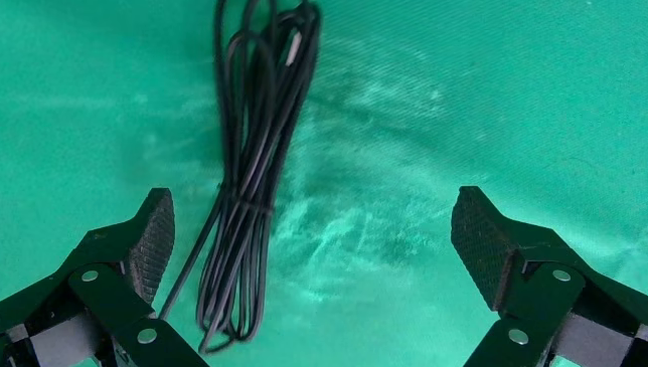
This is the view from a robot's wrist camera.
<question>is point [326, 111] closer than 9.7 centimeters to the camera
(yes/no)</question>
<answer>No.</answer>
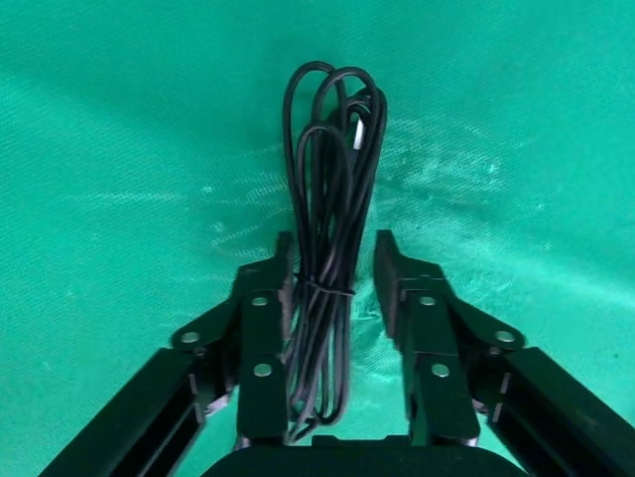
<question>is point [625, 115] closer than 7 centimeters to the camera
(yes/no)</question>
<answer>No.</answer>
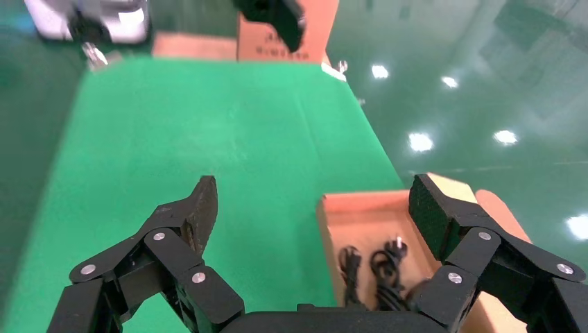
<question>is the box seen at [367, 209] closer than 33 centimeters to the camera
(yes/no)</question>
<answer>No.</answer>
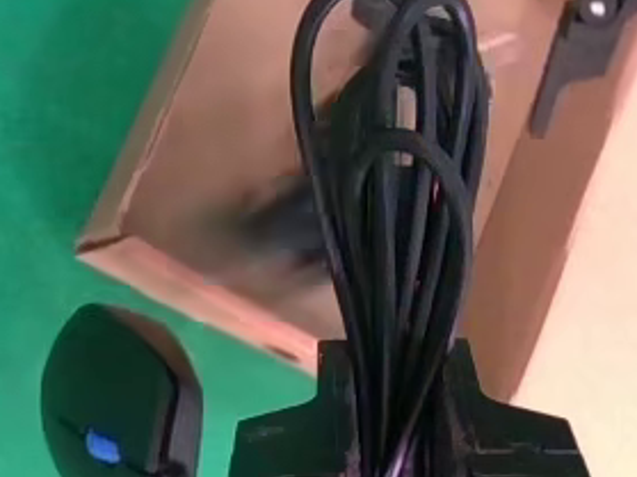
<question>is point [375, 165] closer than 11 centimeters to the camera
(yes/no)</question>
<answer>No.</answer>
